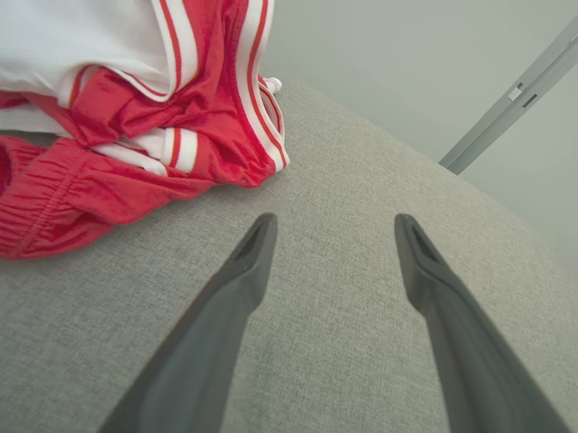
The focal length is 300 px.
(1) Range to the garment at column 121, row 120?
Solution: around 0.161 m
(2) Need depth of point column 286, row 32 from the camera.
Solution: around 0.629 m
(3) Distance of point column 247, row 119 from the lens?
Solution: around 0.214 m
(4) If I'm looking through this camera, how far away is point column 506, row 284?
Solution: around 0.272 m
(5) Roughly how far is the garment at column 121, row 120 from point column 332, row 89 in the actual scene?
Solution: around 0.610 m
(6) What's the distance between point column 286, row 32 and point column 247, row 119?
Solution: around 0.533 m
